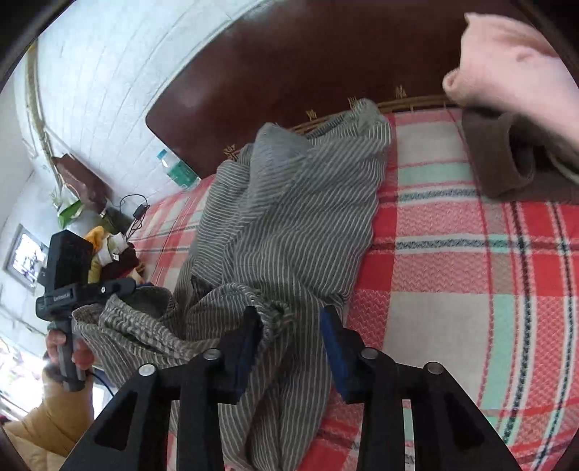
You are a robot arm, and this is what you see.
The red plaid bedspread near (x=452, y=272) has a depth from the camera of 12.6 centimeters.
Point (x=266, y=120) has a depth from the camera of 31.9 centimeters.
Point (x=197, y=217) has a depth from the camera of 41.1 centimeters.
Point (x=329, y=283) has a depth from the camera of 15.7 centimeters.
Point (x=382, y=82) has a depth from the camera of 20.5 centimeters.
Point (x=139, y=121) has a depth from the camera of 38.6 centimeters.
